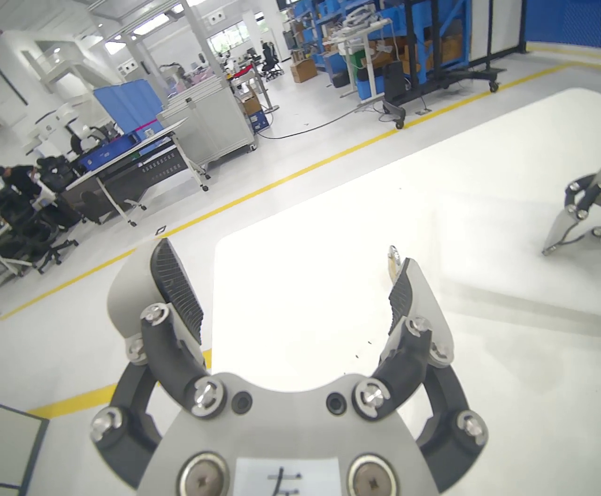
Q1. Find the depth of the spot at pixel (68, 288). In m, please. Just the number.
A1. 2.20

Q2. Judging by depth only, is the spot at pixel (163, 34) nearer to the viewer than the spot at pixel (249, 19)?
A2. Yes

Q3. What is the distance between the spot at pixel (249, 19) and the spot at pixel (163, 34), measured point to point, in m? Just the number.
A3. 3.89

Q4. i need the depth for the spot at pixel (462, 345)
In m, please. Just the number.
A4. 0.24

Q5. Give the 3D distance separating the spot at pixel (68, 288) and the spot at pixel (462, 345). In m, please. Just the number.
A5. 3.22

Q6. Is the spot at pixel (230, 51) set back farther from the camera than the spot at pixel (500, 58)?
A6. Yes

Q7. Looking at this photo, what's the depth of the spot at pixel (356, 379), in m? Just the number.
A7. 0.06

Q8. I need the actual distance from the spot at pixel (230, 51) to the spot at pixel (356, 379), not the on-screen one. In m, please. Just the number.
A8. 7.11

